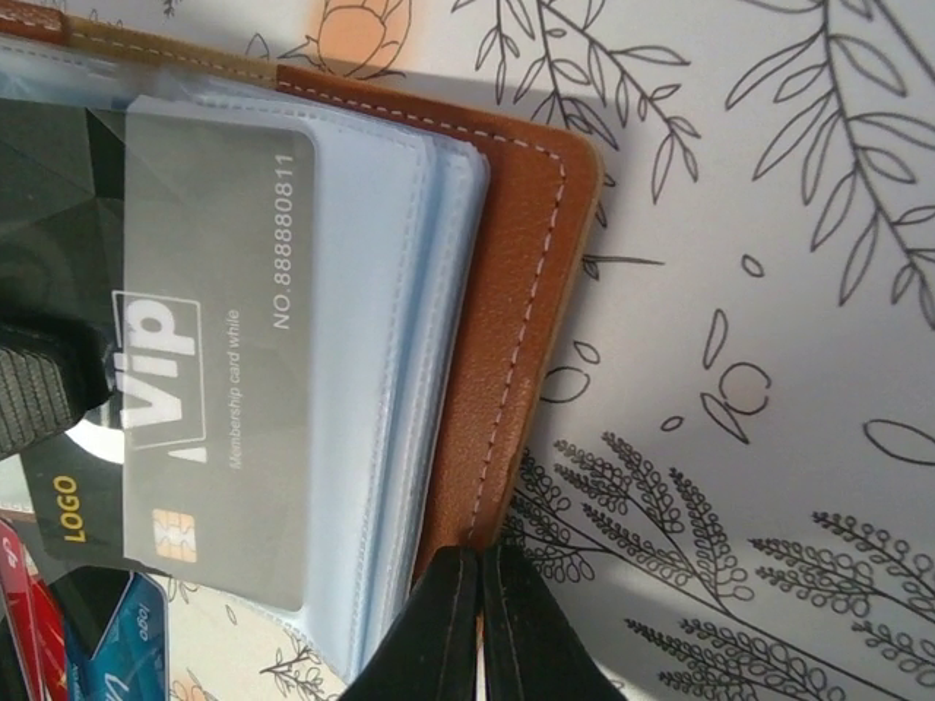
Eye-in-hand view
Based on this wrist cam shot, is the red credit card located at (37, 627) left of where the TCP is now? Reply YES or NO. YES
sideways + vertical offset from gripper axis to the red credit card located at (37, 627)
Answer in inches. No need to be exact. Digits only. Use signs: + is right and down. (-6, 4)
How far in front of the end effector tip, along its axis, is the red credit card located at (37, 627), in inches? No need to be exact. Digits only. 3
